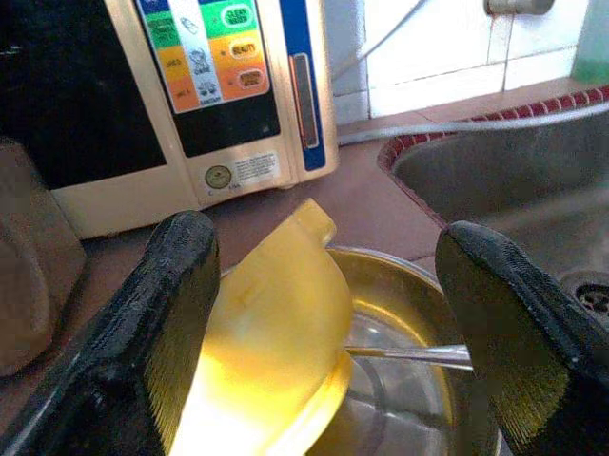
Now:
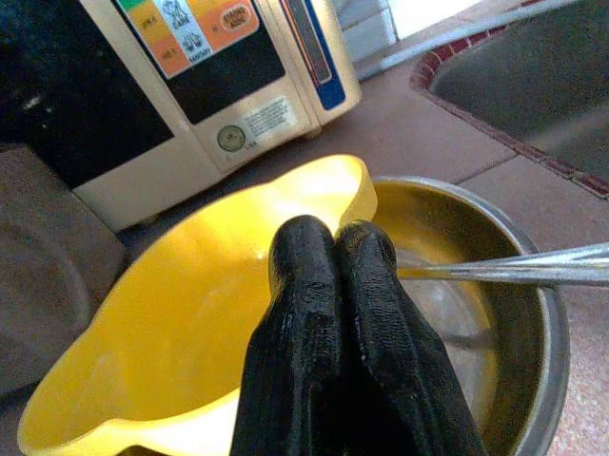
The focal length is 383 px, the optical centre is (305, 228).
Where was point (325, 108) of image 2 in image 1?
[306, 169]
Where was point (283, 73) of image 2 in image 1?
[278, 132]
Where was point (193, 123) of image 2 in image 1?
[188, 156]
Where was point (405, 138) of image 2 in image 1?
[370, 210]
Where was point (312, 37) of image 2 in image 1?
[309, 108]
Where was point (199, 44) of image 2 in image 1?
[212, 91]
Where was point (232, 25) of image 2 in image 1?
[246, 83]
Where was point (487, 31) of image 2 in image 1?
[443, 133]
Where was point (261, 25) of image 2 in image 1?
[270, 89]
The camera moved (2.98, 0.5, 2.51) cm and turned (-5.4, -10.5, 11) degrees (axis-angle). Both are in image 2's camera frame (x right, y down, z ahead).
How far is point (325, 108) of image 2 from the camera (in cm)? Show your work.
Match in image 1: (306, 169)
Lens distortion: small
With the camera's turn undone = (306, 169) rotated by (5.4, 10.5, -11) degrees = (362, 124)
Disparity in x = 362 − 325 = 37 px
Pixels from centre = 362 − 305 = 57 px
Depth = (focal length × move right − pixels from centre × move ahead) / disparity = (383 × 2.98 − 57 × 2.51) / 37 = (1141.34 − 143.07) / 37 = 998.27 / 37 = 27.0 cm
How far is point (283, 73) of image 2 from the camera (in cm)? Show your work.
Match in image 1: (278, 132)
Lens distortion: small
With the camera's turn undone = (278, 132) rotated by (5.4, 10.5, -11) degrees = (326, 93)
Disparity in x = 326 − 283 = 43 px
Pixels from centre = 326 − 305 = 21 px
Depth = (focal length × move right − pixels from centre × move ahead) / disparity = (383 × 2.98 − 21 × 2.51) / 43 = (1141.34 − 52.71) / 43 = 1088.63 / 43 = 25.3 cm
